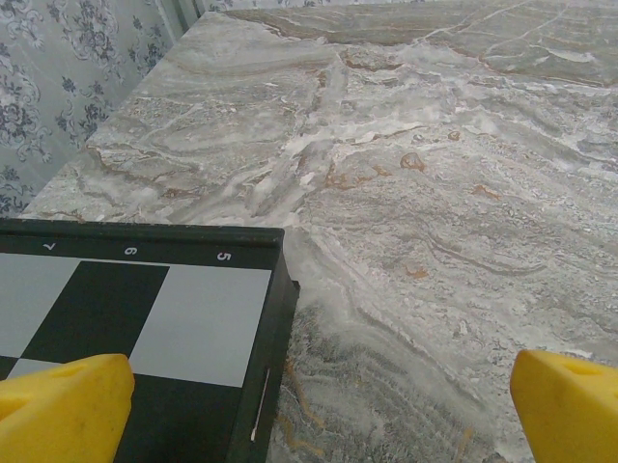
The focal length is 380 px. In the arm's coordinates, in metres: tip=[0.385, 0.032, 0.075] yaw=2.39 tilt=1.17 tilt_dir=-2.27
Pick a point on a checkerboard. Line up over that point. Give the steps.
Checkerboard: at (145, 309)
Going straight down, the gripper lands at: (336, 433)
Offset right in the image: about -0.063 m
Offset up in the image: about 0.030 m
Image right, in the arm's axes = (cos(yaw), sin(yaw)) = (cos(2.39), sin(2.39)) = (-0.731, 0.683)
Image up, in the arm's axes = (-sin(yaw), cos(yaw)) = (-0.683, -0.731)
Move = offset right * image right + offset up * image up = -0.063 * (-0.731, 0.683) + 0.030 * (-0.683, -0.731) = (0.026, -0.065) m
New position = tip + move = (0.385, 0.032) + (0.026, -0.065) = (0.411, -0.033) m
Distance to move = sqrt(0.026^2 + (-0.065)^2) = 0.070 m
Lined up before moving (within 0.02 m)? 0.070 >= 0.02, so no
